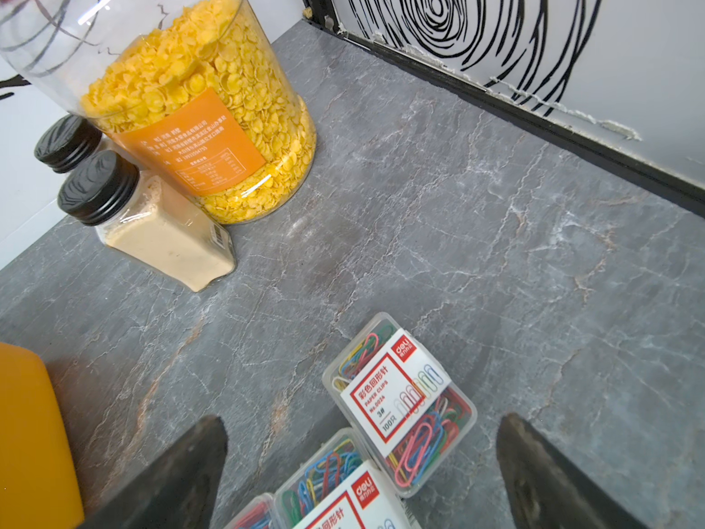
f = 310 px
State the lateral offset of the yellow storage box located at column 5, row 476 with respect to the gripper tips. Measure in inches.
left 7.6

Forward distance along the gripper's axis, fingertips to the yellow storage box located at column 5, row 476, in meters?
0.034

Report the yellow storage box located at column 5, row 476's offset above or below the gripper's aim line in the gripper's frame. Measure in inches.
down 3.4

